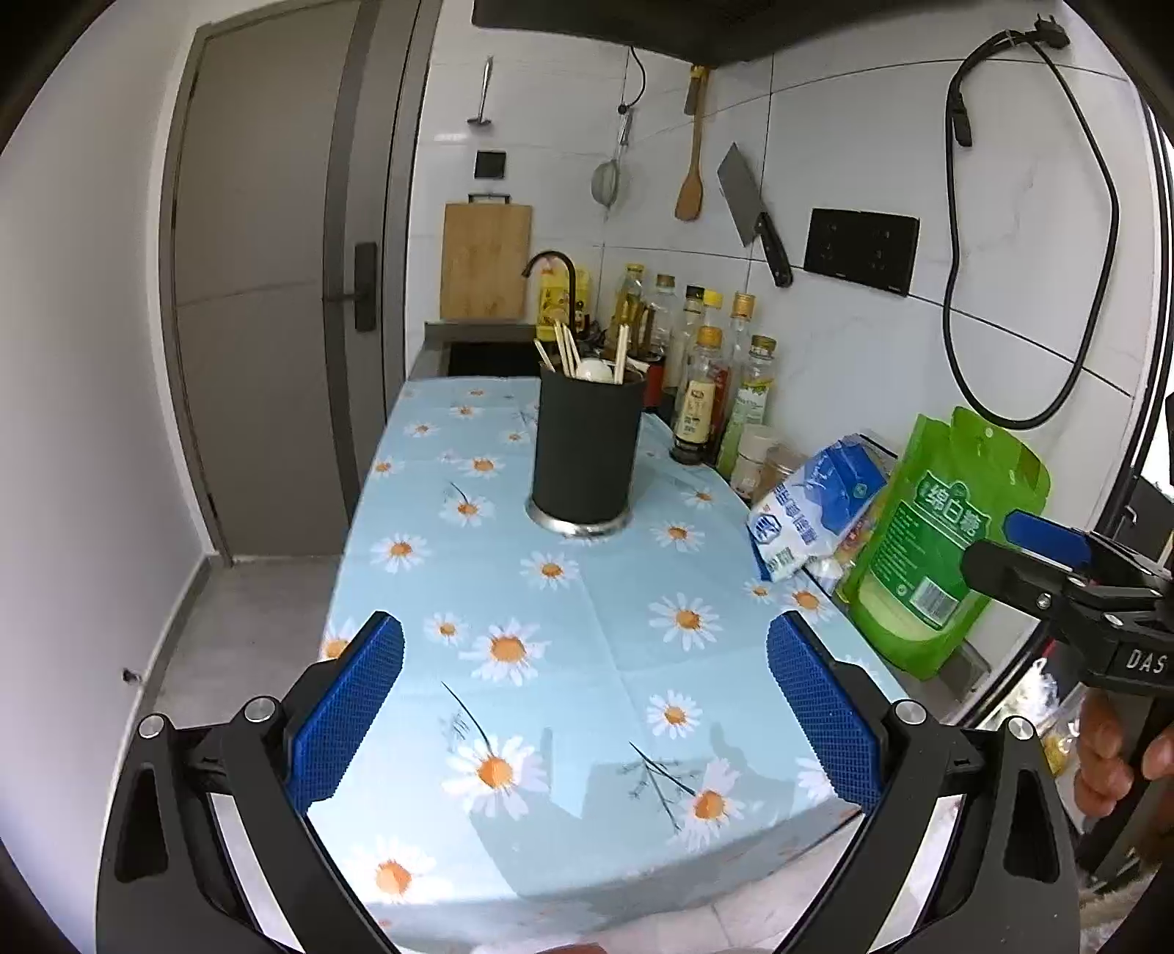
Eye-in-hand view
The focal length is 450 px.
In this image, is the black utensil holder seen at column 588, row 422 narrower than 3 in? no
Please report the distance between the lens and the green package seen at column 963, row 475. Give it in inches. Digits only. 11.2
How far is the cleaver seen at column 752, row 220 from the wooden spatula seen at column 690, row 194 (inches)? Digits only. 9.2
